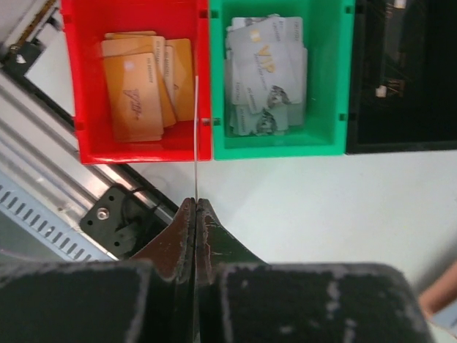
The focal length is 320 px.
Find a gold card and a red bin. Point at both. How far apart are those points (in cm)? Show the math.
Gold card: at (130, 69), depth ≈ 33.0 cm
Red bin: at (100, 12), depth ≈ 31.7 cm
Offset across the image ≈ 6.1 cm
Depth offset = 33.0 − 31.7 = 1.3 cm
Straight-line distance = √(offset across the image² + depth offset²) = √(6.1² + 1.3²) = 6.2 cm
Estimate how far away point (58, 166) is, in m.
0.363
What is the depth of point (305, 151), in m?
0.284
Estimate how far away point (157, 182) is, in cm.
37.1
